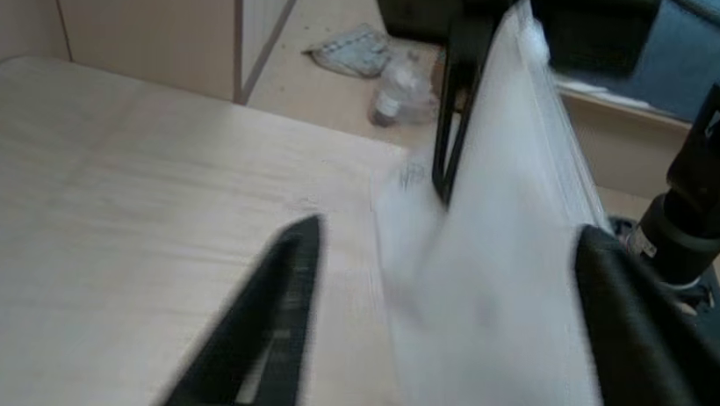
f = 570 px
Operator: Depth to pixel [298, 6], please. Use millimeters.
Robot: 1949
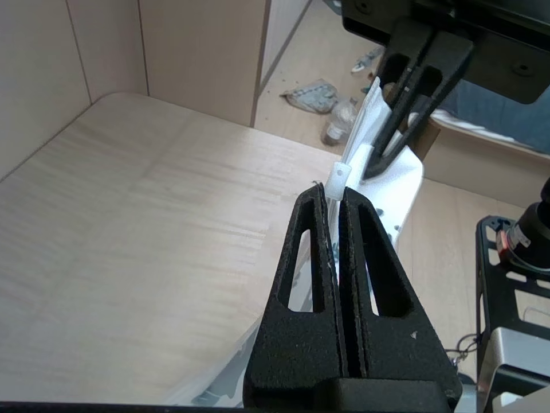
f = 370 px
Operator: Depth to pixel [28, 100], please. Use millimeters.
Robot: 333
